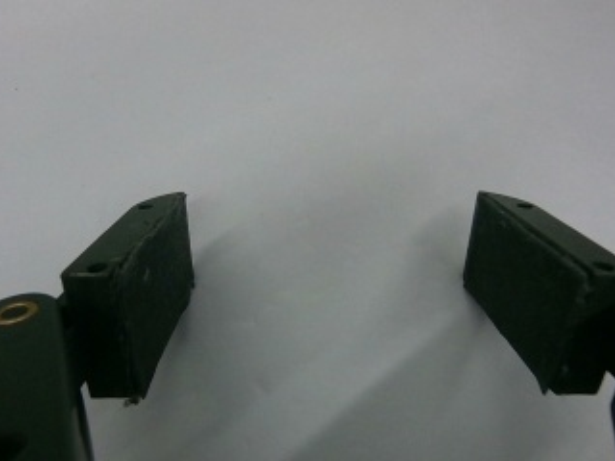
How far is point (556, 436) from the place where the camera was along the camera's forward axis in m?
0.09

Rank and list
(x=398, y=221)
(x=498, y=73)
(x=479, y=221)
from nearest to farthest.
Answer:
(x=479, y=221)
(x=398, y=221)
(x=498, y=73)

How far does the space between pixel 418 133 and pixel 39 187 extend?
0.11m

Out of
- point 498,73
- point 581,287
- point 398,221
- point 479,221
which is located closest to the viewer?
point 581,287

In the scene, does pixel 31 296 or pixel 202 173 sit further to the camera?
pixel 202 173

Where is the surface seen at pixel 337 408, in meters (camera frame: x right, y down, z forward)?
(0.007, 0.039, 0.091)

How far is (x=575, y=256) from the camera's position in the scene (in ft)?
0.20

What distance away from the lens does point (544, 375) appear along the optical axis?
0.223ft

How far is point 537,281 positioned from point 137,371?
0.222ft

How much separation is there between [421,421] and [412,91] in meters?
0.09

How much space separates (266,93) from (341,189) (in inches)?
1.58

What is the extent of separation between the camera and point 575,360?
0.06 metres

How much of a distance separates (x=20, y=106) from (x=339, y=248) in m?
0.10

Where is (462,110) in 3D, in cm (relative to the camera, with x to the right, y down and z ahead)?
(4.7, -3.7, 12.8)

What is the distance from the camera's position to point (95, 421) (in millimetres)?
88

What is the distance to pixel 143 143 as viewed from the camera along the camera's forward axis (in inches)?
4.65

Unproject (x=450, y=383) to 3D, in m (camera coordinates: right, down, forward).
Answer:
(0.032, 0.035, 0.094)

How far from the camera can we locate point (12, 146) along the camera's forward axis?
0.12 metres

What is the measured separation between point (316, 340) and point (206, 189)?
0.05m

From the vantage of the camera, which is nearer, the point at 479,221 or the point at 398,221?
the point at 479,221

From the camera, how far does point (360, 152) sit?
120mm

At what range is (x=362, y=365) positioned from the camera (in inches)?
3.75

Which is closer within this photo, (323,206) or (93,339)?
(93,339)
